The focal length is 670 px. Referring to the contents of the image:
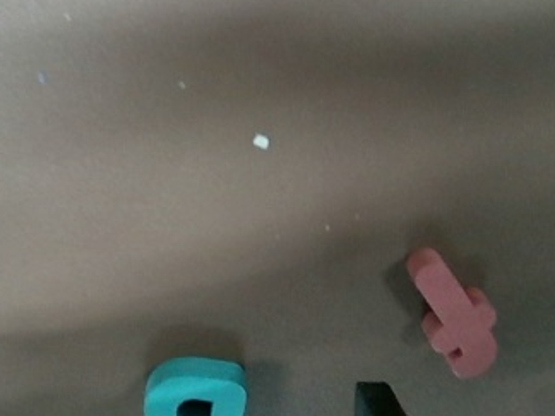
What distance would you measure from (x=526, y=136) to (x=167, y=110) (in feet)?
0.279

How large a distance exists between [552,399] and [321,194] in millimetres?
86

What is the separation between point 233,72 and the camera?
0.151 metres

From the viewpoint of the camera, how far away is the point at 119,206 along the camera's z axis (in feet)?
0.525

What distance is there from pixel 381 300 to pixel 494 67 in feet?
0.207

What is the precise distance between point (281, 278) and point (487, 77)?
2.70 inches

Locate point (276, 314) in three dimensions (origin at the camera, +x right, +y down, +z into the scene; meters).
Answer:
(-0.001, 0.027, 0.174)

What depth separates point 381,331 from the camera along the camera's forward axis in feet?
0.583

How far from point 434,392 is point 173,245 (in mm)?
80

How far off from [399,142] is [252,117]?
35 millimetres

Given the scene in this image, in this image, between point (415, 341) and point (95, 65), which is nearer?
point (95, 65)

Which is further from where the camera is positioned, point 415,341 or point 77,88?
point 415,341

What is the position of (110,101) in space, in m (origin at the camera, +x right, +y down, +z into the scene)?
(-0.039, -0.025, 0.151)

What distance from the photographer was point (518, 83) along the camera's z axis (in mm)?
158

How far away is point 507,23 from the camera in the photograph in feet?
0.501

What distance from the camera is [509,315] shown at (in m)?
0.179

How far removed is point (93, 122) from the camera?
0.499 ft

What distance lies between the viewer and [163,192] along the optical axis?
0.160m

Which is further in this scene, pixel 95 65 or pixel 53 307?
pixel 53 307

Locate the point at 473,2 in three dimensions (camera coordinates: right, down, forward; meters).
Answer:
(0.044, -0.046, 0.150)

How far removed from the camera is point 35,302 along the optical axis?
16.7cm
